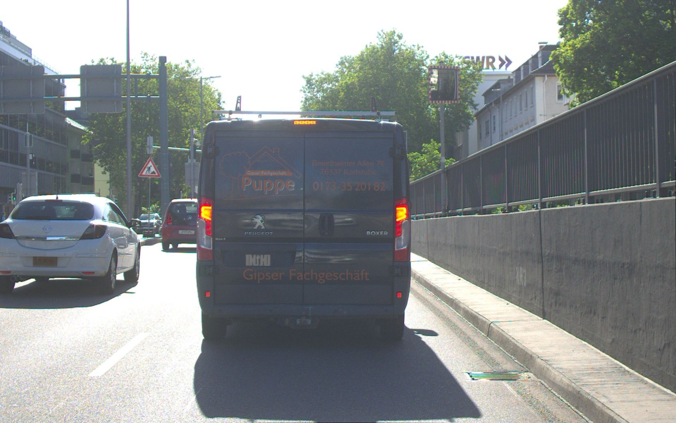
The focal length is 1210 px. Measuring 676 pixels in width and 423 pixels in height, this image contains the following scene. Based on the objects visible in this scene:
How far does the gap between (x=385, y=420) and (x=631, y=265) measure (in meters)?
2.41

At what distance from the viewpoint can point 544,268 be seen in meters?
12.7

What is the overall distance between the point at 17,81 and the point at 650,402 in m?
45.3

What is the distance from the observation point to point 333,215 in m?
10.9

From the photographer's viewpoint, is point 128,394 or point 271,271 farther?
point 271,271

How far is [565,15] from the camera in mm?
42739

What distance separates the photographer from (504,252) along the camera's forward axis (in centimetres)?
1565

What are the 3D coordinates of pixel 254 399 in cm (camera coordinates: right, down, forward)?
(-59, 139, 880)

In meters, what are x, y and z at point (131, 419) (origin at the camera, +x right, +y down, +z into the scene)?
(-1.36, 1.40, 8.00)

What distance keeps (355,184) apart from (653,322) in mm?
3373

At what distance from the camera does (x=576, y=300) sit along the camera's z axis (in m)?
11.3

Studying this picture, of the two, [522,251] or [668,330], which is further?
[522,251]

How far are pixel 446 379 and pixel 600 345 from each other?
4.61 ft

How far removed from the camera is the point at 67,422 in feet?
25.9

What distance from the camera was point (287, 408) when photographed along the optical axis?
8451mm

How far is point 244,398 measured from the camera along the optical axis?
884 centimetres

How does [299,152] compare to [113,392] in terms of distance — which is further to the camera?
[299,152]

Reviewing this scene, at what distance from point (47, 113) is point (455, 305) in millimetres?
37265

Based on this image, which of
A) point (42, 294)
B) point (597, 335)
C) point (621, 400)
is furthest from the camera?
point (42, 294)

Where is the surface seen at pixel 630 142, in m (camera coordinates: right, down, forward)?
(2.57, -0.56, 10.53)

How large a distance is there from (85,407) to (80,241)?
27.1 ft

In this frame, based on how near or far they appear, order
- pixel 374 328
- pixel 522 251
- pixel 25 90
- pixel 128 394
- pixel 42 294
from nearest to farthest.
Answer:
pixel 128 394
pixel 374 328
pixel 522 251
pixel 42 294
pixel 25 90

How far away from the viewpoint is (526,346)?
35.4 feet
